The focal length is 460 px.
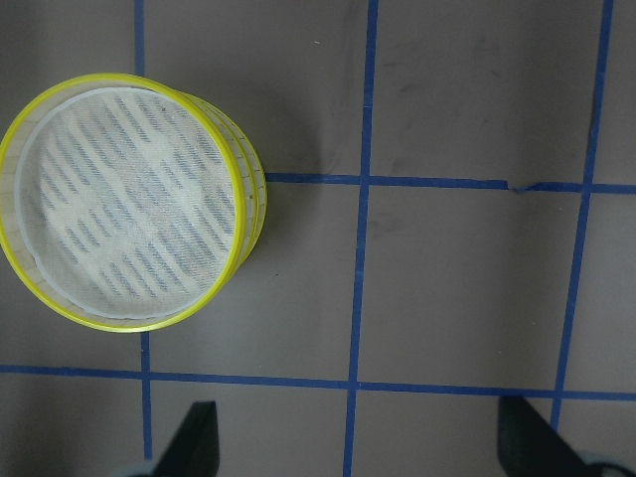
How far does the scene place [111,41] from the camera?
482 mm

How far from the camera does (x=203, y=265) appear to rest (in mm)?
427

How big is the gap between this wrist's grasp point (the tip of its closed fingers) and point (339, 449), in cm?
43.6

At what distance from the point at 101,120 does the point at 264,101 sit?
161 millimetres

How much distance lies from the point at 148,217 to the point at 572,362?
48.3 centimetres

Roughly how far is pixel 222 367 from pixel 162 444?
127 mm

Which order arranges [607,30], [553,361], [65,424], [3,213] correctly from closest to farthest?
1. [3,213]
2. [607,30]
3. [553,361]
4. [65,424]

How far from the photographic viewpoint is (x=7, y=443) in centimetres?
56.5

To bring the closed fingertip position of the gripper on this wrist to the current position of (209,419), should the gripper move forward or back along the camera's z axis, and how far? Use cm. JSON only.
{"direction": "back", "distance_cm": 2.6}

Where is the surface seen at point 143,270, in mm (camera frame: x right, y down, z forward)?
(-164, 30, 429)

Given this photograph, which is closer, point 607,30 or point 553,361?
point 607,30

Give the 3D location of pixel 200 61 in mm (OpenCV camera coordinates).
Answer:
(-125, -185, 482)

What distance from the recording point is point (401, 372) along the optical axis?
0.53 m

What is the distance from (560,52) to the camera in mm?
469

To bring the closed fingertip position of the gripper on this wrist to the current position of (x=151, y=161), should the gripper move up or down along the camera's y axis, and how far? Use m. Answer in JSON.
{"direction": "up", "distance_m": 0.127}

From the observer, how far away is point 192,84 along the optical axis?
1.596ft

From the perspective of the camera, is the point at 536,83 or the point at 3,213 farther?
the point at 536,83

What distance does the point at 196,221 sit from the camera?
1.389 feet

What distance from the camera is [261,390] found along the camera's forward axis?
0.54m

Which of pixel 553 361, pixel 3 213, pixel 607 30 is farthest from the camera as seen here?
pixel 553 361

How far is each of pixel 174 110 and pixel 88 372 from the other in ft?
1.11

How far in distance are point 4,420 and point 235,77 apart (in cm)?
49.7

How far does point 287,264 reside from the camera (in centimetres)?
51.5

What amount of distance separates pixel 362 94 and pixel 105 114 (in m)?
0.25

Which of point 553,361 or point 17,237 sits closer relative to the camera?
point 17,237

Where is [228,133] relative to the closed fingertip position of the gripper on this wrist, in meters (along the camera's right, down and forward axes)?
(-0.093, -0.150, 0.248)

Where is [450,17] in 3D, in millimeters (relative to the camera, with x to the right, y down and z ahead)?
(132, -224, 467)
